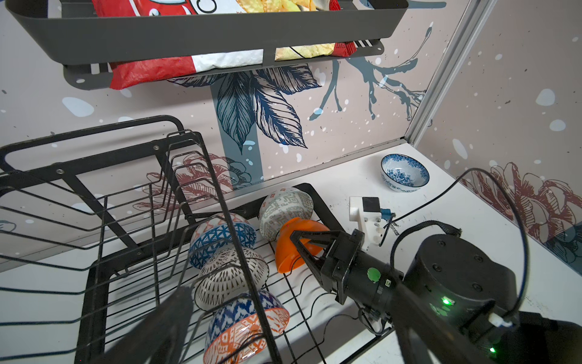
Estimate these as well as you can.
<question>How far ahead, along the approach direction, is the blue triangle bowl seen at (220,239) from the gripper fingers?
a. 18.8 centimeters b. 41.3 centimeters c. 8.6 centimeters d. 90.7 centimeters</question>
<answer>a. 18.8 centimeters</answer>
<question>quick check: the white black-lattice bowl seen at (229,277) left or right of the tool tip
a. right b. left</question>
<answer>b. left</answer>
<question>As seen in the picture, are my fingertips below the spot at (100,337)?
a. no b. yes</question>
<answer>a. no</answer>
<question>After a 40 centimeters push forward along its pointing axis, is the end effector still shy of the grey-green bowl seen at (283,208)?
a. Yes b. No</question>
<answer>b. No</answer>
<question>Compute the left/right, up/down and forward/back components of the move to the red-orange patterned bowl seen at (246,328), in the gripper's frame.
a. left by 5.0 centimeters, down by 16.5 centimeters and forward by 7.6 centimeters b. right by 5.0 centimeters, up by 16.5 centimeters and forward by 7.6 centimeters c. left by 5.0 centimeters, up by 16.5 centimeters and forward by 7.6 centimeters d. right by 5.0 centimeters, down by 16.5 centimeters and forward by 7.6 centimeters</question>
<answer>a. left by 5.0 centimeters, down by 16.5 centimeters and forward by 7.6 centimeters</answer>
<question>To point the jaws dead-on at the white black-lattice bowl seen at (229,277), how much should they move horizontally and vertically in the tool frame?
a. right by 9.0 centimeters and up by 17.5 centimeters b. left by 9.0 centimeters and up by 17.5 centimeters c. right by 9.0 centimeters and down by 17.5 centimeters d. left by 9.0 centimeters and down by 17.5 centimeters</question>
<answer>d. left by 9.0 centimeters and down by 17.5 centimeters</answer>
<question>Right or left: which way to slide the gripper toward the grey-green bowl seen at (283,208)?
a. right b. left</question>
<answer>b. left</answer>
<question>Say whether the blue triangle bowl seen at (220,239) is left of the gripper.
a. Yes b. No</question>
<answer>a. Yes</answer>
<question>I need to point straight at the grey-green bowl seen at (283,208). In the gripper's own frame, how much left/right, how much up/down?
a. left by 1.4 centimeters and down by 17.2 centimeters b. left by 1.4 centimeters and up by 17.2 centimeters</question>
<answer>a. left by 1.4 centimeters and down by 17.2 centimeters</answer>
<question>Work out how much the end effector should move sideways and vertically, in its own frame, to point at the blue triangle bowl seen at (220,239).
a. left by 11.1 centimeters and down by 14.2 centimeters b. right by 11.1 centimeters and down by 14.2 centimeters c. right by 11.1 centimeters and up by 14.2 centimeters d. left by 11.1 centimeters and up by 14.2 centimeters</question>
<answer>a. left by 11.1 centimeters and down by 14.2 centimeters</answer>
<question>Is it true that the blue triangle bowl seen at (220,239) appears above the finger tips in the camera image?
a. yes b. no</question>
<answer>a. yes</answer>
